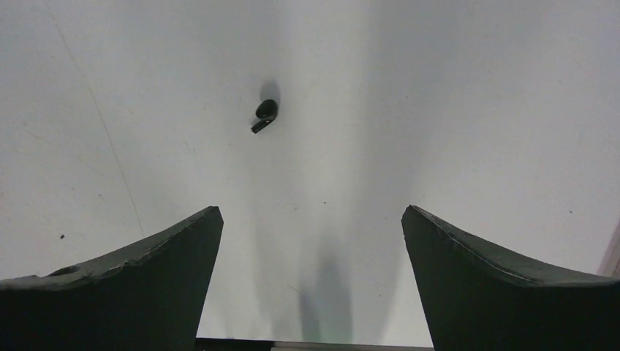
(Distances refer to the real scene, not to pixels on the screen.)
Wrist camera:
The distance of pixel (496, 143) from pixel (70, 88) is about 0.342 meters.
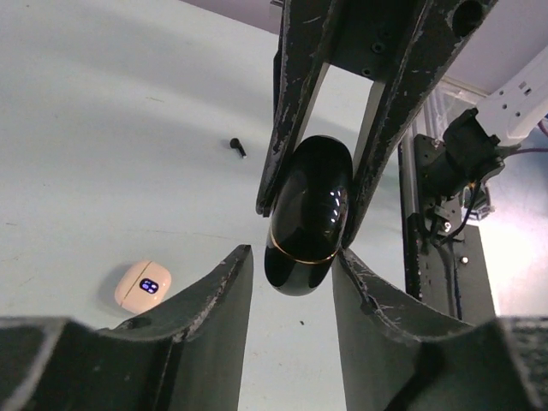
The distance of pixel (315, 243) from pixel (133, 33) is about 0.598 meters.
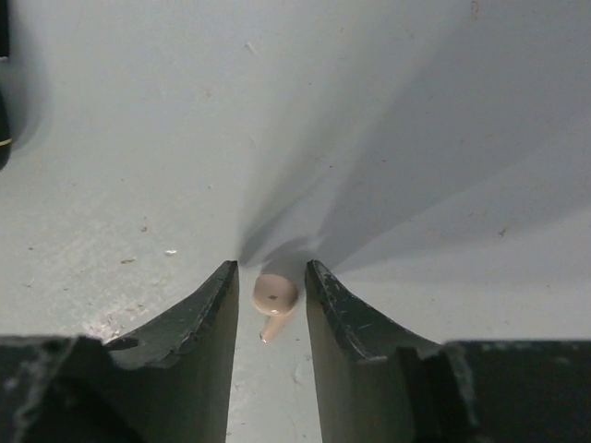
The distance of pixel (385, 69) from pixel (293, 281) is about 0.082 meters.
